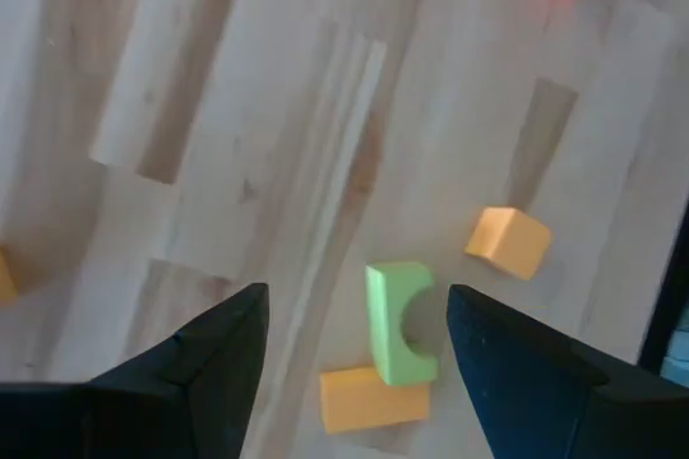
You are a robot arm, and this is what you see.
how long is the orange block at pixel (375, 398) actually, not in the image
I need it in cm. Format: JSON -> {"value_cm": 6.1}
Let's figure out how wide the orange block at pixel (375, 398) is. I need it in cm. Format: JSON -> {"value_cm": 3.4}
The orange block at pixel (375, 398) is how far from the camera, in cm? Format: JSON -> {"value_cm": 23.2}
How far from the camera would you say the green arched block at pixel (387, 324) is, in cm? Format: JSON -> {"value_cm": 21.0}
Calculate the distance from the green arched block at pixel (387, 324) to the orange block at pixel (375, 398). I need it in cm. Format: JSON -> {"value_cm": 5.2}
